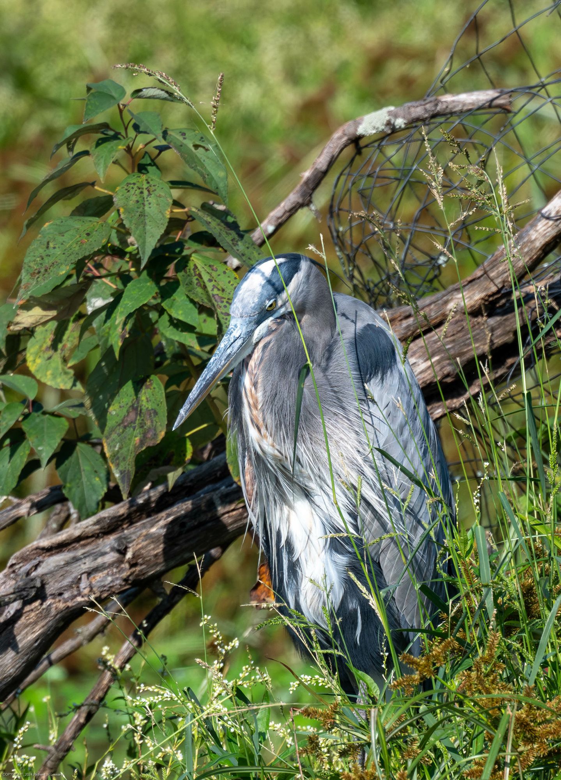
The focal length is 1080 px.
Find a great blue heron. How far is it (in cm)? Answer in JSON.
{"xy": [334, 459], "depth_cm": 124.3}
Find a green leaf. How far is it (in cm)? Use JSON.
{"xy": [133, 426], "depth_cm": 124.0}
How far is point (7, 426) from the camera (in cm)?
127.4
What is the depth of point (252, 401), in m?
1.266
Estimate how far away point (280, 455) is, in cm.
125.6
